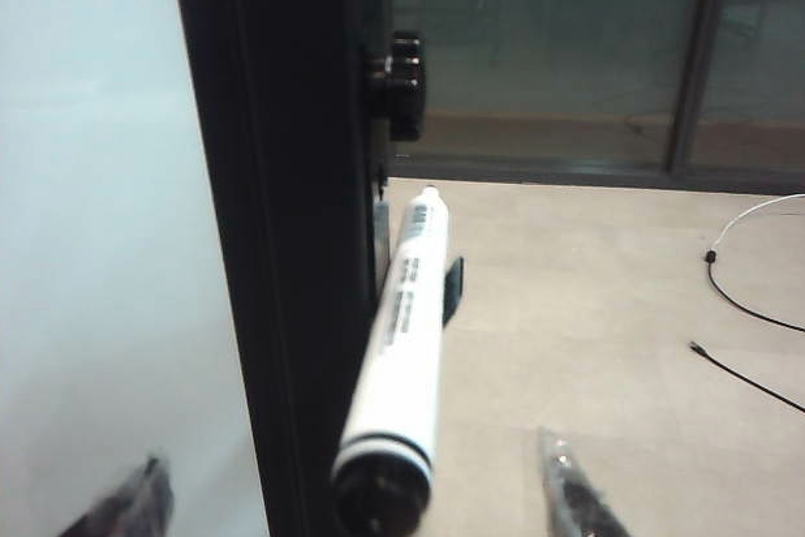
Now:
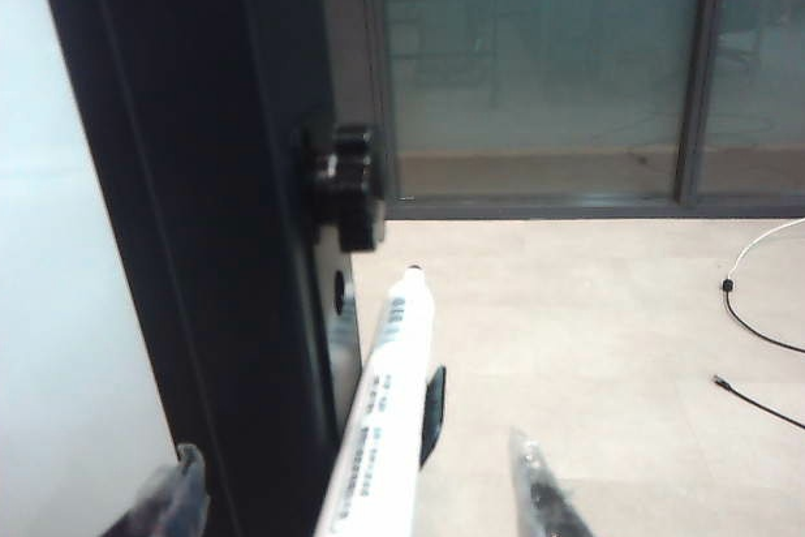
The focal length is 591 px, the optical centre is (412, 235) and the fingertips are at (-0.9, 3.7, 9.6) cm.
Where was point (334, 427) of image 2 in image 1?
[374, 290]
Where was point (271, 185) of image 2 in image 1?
[346, 74]
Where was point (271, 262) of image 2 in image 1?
[339, 142]
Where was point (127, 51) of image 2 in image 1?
out of view
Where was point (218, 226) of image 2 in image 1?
[299, 108]
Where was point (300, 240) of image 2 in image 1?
[359, 127]
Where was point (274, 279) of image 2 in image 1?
[340, 157]
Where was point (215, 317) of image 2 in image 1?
[289, 188]
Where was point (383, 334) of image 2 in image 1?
[409, 231]
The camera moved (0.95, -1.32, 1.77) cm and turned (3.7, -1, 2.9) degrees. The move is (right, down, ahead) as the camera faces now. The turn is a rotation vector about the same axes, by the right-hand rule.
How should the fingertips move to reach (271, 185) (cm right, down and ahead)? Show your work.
Match in image 1: (346, 74)
Lens distortion: small
Without the rotation = (346, 74) rotated by (-3.7, 1, -2.9) degrees = (350, 118)
Shift in x = 350 - 271 = 79 px
Pixels from centre = 350 - 412 = -62 px
Depth = (focal length · move right - pixels from centre · move ahead) / shift = (591 · 0.95 - (-62) · 1.77) / 79 = (561.45 - (-109.74)) / 79 = 671.19 / 79 = 8.5 cm
Right of the camera = (x - centre x) · depth / focal length = (271 - 412) · 8.5 / 591 = -2.0 cm
Down from the camera = (y - centre y) · depth / focal length = (185 - 235) · 8.5 / 591 = -0.7 cm
From the fingertips = (right, down, depth) - fingertips = (-2.0, -0.7, 8.5) - (-0.9, 3.7, 9.6) = (-1.1, -4.4, -1.1) cm
Would closing now pinch that exact spot? no
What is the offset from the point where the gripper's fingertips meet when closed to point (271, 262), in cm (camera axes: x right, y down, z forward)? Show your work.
Match in image 1: (339, 142)
Lens distortion: small
Without the rotation = (339, 142) rotated by (-3.7, 1, -2.9) degrees = (346, 184)
Shift in y = 184 - 262 = -78 px
Pixels from centre = 184 - 235 = -51 px
Depth = (focal length · move down - pixels from centre · move ahead) / shift = (591 · (-1.32) - (-51) · 1.77) / (-78) = (-780.12 - (-90.27)) / (-78) = -689.85 / (-78) = 8.8 cm
Right of the camera = (x - centre x) · depth / focal length = (271 - 412) · 8.8 / 591 = -2.1 cm
Down from the camera = (y - centre y) · depth / focal length = (262 - 235) · 8.8 / 591 = 0.4 cm
From the fingertips = (right, down, depth) - fingertips = (-2.1, 0.4, 8.8) - (-0.9, 3.7, 9.6) = (-1.2, -3.3, -0.8) cm
Would closing now pinch that exact spot? no
